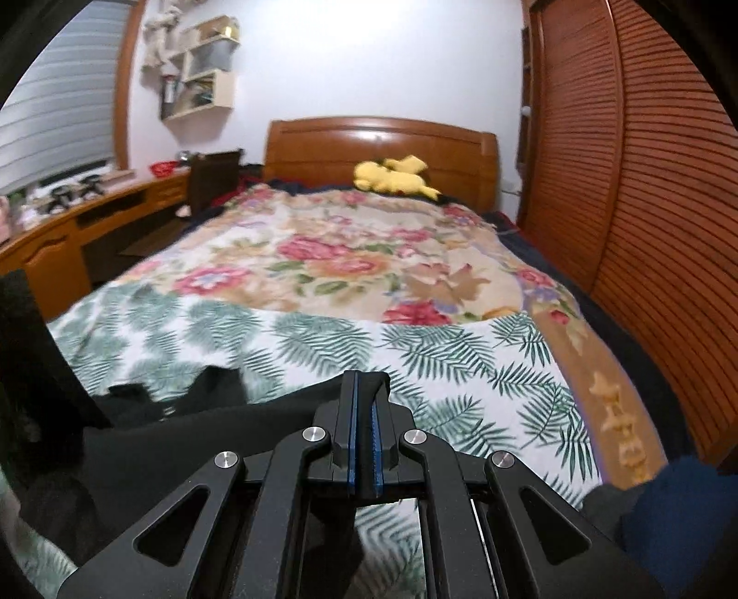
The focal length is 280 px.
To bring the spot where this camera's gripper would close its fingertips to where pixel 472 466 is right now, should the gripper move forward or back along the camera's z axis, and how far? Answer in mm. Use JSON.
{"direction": "back", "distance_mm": 62}

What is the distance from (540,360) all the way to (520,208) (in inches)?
47.04

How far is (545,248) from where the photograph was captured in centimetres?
103.1

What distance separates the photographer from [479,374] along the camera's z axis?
40.2 centimetres

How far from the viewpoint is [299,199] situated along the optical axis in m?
1.388

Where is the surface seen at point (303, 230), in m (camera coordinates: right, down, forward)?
(-0.225, -0.291, 1.060)

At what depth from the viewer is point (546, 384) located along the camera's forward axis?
1.139ft

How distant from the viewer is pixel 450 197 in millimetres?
1432

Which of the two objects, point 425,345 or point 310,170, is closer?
point 425,345

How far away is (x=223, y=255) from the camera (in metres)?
0.825

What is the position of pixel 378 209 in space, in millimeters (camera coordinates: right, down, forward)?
(80, -463, 1311)

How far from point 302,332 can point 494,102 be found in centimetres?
184.5

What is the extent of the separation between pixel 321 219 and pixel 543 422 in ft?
3.747

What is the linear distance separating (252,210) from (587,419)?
1.479 meters

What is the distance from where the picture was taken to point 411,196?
1.420 metres

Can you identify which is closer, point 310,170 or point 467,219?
point 467,219

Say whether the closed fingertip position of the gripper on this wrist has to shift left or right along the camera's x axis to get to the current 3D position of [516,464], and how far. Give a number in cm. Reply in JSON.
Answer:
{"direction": "right", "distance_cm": 4.1}

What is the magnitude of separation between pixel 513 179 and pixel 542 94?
700 millimetres

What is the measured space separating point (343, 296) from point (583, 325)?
52.5cm

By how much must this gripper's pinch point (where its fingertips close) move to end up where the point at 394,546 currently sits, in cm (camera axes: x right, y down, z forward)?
(3.1, 19.7, 6.9)

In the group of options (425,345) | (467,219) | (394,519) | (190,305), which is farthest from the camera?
(467,219)

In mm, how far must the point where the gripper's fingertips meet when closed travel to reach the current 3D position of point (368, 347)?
350

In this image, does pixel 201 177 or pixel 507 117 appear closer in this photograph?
pixel 201 177

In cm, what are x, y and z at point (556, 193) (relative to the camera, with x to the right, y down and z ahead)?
(83.5, -48.2, 93.4)

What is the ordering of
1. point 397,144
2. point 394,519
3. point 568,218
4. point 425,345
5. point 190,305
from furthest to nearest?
1. point 397,144
2. point 568,218
3. point 190,305
4. point 425,345
5. point 394,519

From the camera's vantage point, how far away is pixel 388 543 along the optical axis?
0.202 metres

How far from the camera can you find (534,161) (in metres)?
1.106
